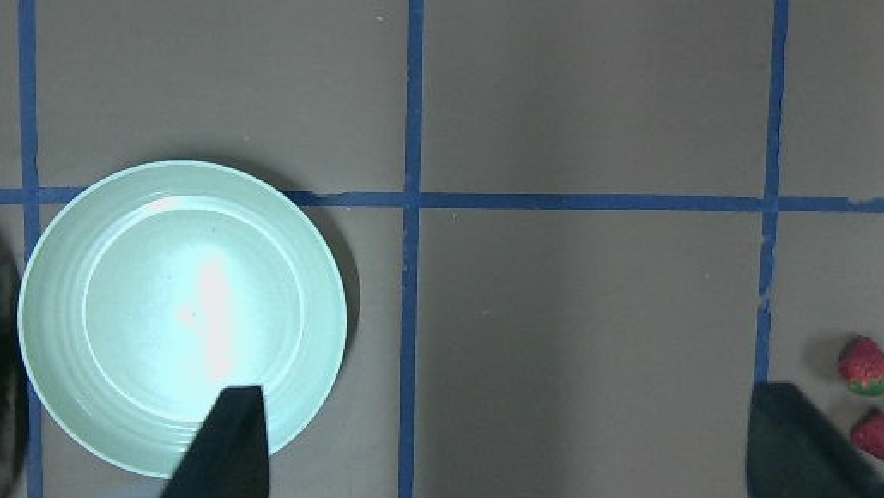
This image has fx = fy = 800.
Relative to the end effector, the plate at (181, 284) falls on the left.
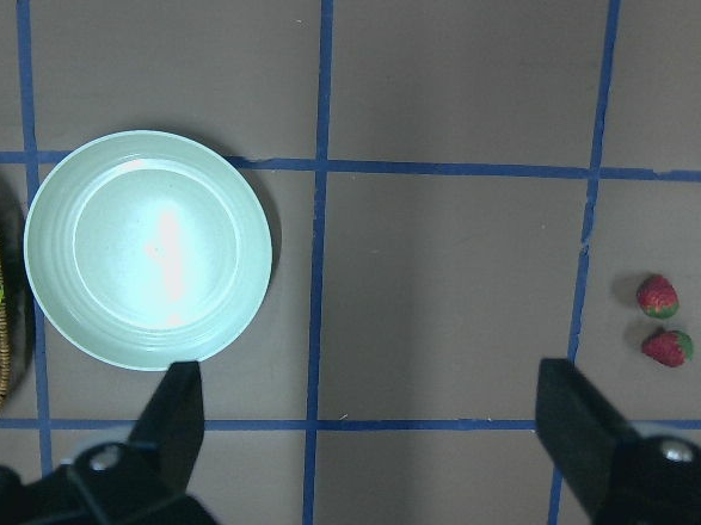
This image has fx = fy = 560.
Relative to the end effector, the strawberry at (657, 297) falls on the right.
